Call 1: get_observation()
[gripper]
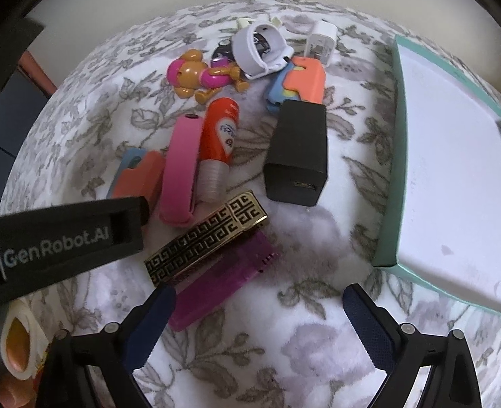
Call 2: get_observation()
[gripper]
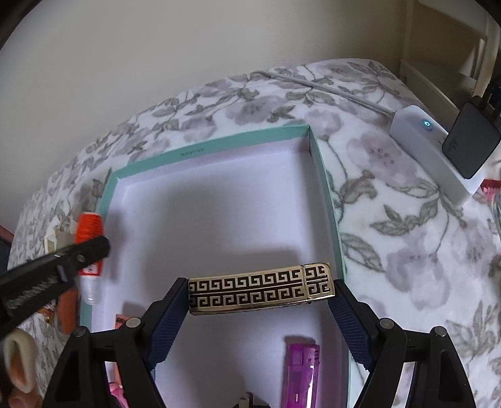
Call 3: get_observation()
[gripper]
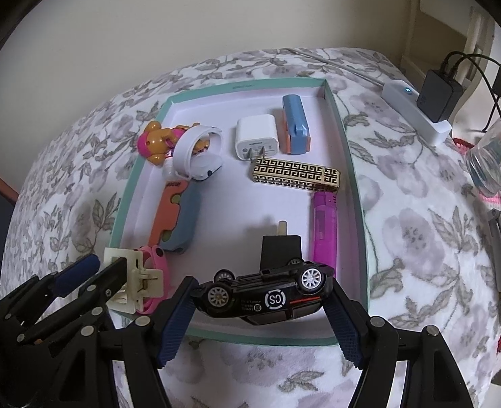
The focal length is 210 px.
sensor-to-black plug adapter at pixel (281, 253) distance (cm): 13.1
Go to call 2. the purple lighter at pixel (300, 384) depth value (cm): 9.2
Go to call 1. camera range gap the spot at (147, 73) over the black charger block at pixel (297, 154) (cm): 11.6
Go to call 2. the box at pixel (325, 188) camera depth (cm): 14.1
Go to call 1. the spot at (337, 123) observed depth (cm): 14.4
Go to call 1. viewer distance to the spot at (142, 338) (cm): 6.3
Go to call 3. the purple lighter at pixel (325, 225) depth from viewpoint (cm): 16.3
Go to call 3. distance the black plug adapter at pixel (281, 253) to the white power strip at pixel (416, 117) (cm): 26.3
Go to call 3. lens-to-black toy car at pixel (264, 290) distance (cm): 8.8
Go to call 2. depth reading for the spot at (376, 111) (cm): 20.4
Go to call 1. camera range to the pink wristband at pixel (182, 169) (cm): 9.7
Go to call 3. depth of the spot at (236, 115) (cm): 25.9
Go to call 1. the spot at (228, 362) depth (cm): 9.9
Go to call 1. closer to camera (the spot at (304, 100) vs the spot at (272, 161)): spot at (272, 161)
